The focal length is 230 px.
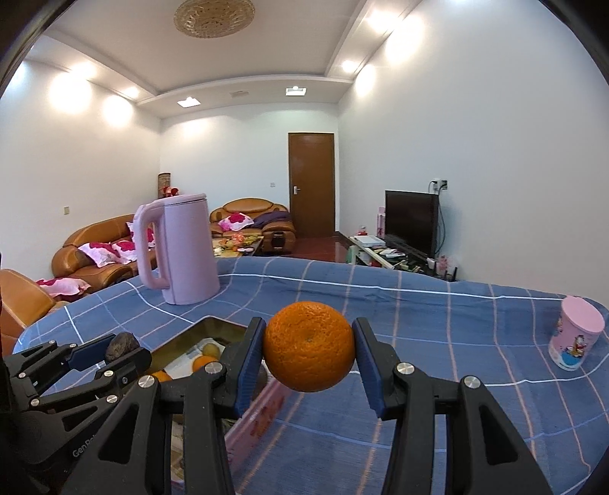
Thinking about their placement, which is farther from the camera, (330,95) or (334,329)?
(330,95)

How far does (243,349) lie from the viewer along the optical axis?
8.9cm

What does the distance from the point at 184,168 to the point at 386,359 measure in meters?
4.763

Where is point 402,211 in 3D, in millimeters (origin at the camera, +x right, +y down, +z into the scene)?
(773, -414, 1759)

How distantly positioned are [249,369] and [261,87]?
13.648 ft

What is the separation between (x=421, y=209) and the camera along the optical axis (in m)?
1.496

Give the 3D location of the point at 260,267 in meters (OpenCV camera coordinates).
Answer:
(-0.098, 0.011, 0.487)

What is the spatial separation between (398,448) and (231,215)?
375.0 centimetres

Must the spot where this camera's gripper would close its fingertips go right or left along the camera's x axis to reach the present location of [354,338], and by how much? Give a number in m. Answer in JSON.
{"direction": "right", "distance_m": 0.021}

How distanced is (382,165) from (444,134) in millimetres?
1132

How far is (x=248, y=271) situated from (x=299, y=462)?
1.314 feet

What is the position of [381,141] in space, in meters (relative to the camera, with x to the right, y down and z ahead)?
(0.837, -1.354, 2.292)

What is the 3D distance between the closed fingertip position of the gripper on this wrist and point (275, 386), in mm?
105

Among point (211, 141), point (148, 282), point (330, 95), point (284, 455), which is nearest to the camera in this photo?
point (284, 455)

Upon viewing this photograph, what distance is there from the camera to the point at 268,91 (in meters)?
3.201

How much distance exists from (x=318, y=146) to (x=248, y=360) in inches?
178.37

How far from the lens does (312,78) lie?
9.119 ft

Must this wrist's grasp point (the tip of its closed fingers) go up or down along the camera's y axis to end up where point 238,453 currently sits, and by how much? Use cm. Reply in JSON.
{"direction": "down", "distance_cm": 11.6}

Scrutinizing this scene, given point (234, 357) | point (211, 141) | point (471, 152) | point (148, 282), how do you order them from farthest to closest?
point (211, 141) → point (471, 152) → point (148, 282) → point (234, 357)

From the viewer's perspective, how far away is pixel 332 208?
4.393m

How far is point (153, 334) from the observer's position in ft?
1.015

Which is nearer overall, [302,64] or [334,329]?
[334,329]

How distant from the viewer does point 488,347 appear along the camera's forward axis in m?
0.256

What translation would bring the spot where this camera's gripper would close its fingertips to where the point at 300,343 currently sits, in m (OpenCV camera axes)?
(-0.004, -0.001, -0.032)

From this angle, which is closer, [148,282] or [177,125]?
[148,282]

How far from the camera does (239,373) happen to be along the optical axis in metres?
0.076

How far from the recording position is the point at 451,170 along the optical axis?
4.189 ft
